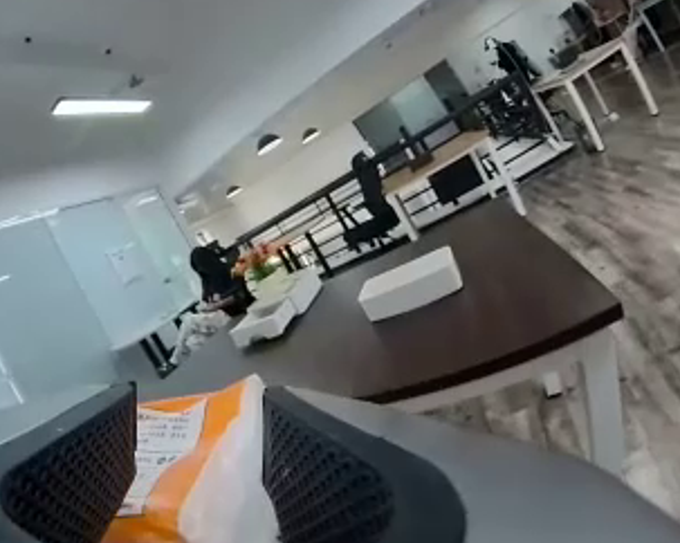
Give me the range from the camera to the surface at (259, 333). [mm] 1019
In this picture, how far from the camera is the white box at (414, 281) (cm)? 75.2
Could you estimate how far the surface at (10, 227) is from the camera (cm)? 220.2
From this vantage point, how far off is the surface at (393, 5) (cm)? 326.0
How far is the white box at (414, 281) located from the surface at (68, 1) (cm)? 344.5
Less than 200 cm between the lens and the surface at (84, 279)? no
